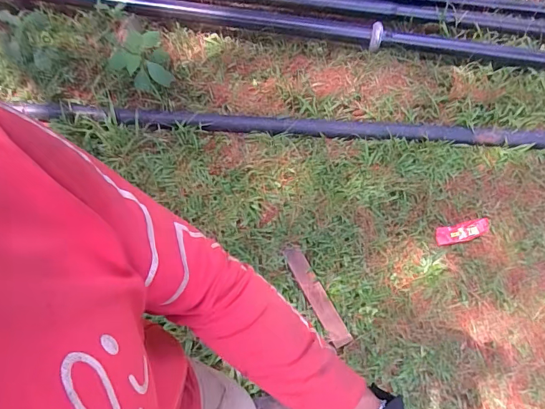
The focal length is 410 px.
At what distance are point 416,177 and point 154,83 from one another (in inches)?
52.16

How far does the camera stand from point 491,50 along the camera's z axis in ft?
6.654

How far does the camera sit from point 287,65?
2.198 metres

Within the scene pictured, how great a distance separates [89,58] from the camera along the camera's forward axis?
7.312 feet

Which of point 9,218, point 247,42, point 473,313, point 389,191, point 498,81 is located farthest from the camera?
point 247,42

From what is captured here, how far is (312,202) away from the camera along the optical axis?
171.5 cm

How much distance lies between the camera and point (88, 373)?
21.8 centimetres

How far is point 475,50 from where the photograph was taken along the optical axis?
2.016m

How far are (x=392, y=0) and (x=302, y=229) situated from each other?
153.6cm

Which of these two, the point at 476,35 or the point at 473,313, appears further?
the point at 476,35

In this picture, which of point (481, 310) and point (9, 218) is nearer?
point (9, 218)

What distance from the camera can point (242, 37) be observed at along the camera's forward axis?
7.289 feet

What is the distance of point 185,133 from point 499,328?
1517 mm

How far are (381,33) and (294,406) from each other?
77.80 inches

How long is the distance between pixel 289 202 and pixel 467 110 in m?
0.941

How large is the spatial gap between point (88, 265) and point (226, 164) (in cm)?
159.9

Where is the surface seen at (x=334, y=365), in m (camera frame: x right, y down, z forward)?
(0.065, 0.169, 0.433)

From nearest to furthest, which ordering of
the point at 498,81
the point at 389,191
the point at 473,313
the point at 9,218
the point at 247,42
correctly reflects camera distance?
the point at 9,218 → the point at 473,313 → the point at 389,191 → the point at 498,81 → the point at 247,42

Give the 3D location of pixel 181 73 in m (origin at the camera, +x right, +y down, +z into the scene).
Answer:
(-0.492, -0.712, 2.226)

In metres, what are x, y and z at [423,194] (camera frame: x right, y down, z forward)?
(0.628, -0.043, 1.712)

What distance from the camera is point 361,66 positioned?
81.04 inches

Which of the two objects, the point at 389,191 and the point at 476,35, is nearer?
the point at 389,191

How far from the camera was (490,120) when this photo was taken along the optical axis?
1.852 meters
